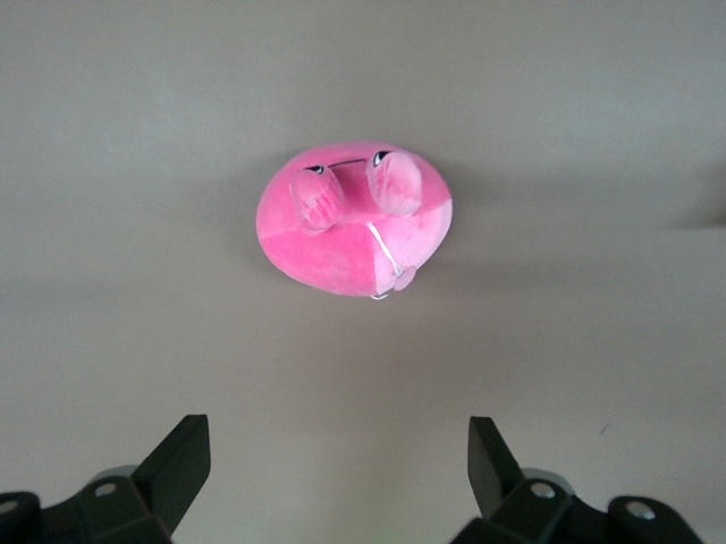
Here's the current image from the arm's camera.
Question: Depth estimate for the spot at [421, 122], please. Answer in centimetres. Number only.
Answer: 48.0

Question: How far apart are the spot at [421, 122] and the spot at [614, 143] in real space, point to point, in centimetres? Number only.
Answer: 22.2

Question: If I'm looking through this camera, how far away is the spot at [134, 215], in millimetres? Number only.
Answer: 493

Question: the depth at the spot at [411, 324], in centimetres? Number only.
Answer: 54.1

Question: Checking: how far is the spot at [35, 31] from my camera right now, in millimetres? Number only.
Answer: 441

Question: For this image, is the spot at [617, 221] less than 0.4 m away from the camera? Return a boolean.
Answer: false

